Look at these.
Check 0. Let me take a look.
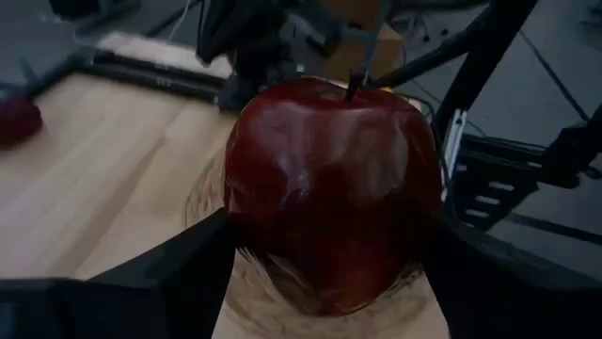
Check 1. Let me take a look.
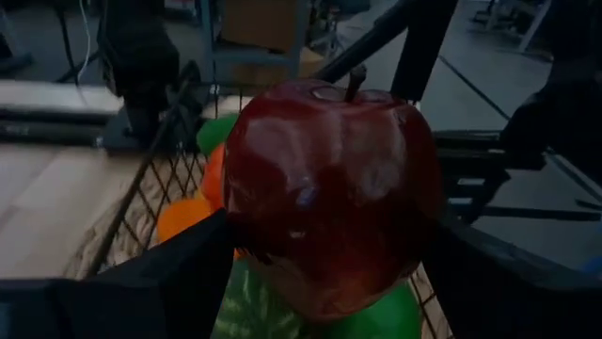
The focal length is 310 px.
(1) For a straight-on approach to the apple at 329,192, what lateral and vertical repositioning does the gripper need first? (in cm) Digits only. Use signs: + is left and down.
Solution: 0.3, -2.4
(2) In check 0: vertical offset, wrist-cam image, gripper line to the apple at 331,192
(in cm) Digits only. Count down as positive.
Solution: -2.3
